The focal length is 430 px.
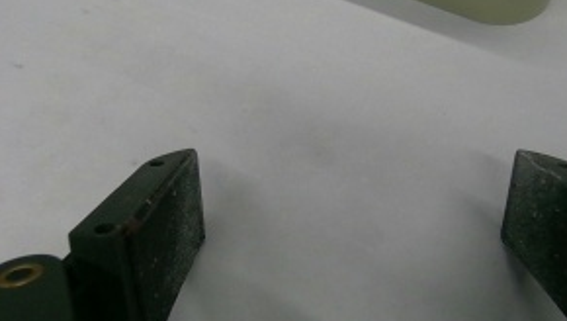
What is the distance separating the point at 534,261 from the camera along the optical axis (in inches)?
3.03

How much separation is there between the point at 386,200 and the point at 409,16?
0.065m

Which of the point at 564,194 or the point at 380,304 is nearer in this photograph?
the point at 564,194

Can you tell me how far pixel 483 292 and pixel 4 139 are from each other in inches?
5.15

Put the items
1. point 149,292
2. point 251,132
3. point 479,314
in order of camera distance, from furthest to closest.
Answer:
point 251,132, point 479,314, point 149,292

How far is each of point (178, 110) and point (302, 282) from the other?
6.0 centimetres

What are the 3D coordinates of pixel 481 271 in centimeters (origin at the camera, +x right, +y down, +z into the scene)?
(4.6, 2.6, 9.5)

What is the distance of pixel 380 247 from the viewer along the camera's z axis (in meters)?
0.100

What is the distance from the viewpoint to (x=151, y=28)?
139 mm

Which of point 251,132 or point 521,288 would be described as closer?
point 521,288

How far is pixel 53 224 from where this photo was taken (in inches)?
4.33

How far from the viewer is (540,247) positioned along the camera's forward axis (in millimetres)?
75

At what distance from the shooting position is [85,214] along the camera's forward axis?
0.109m

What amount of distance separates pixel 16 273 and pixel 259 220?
0.053 m

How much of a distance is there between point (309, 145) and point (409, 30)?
5.2 cm

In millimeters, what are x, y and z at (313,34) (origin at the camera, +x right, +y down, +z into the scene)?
(10, -40, 133)

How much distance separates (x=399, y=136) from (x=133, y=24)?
3.61 inches

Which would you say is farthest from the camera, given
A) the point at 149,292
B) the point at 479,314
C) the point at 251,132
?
the point at 251,132

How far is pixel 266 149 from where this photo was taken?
0.115 meters

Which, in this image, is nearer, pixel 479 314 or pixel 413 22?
pixel 479 314

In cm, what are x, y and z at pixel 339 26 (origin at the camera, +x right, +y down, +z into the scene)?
(1.8, -4.3, 13.4)

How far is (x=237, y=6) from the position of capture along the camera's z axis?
14.1 cm

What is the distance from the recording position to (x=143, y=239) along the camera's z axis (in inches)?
2.63
